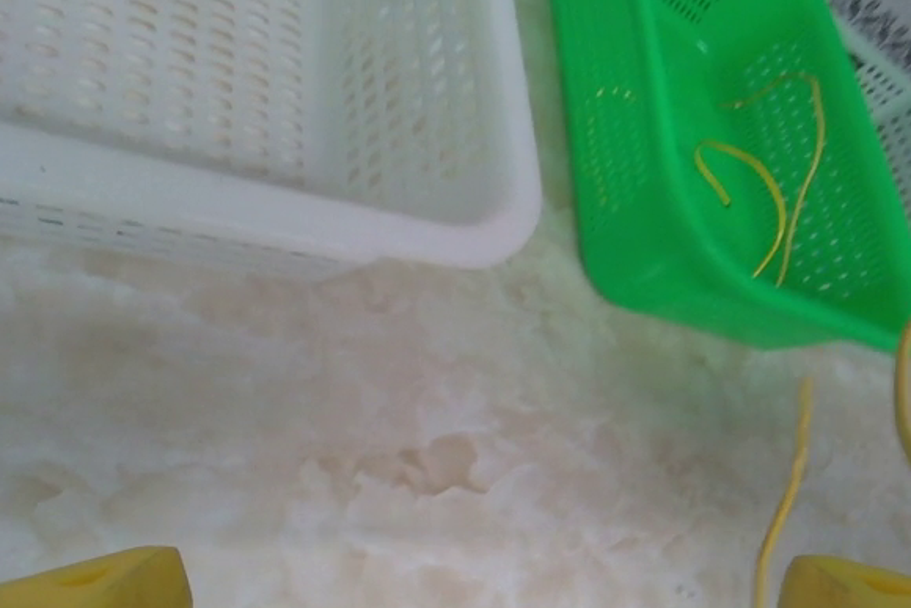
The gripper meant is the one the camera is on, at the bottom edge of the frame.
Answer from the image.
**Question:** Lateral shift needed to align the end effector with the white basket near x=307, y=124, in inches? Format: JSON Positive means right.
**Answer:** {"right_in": -3.3}

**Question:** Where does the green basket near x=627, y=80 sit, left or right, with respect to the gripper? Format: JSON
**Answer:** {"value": "right"}

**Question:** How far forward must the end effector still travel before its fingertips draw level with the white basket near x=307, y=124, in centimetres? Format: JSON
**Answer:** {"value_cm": 23.5}

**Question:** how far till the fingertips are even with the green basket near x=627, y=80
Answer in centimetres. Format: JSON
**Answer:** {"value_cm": 29.2}

